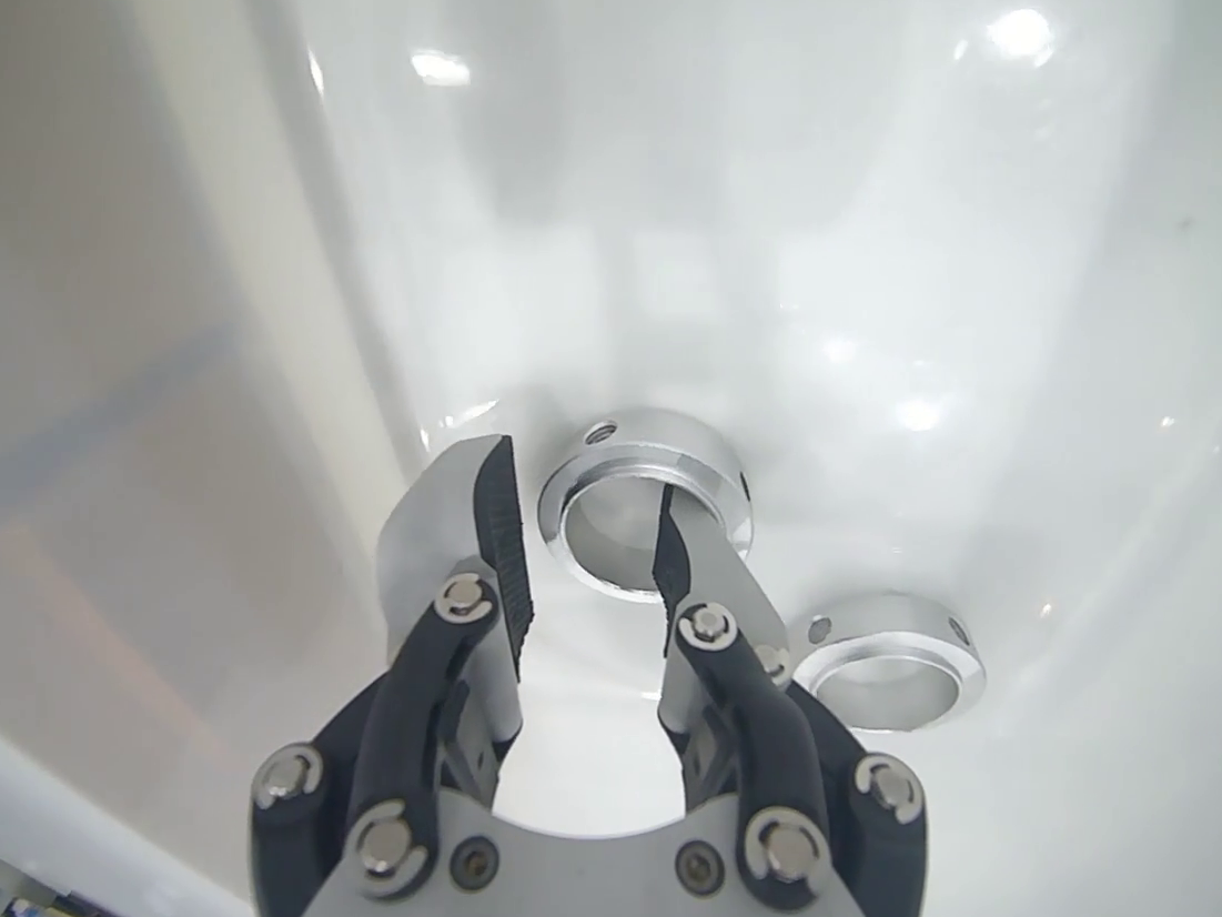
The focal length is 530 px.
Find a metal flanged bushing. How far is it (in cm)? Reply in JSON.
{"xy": [601, 501], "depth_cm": 13.2}
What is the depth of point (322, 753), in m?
0.075
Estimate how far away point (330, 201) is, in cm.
10.0
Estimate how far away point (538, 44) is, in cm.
8.0
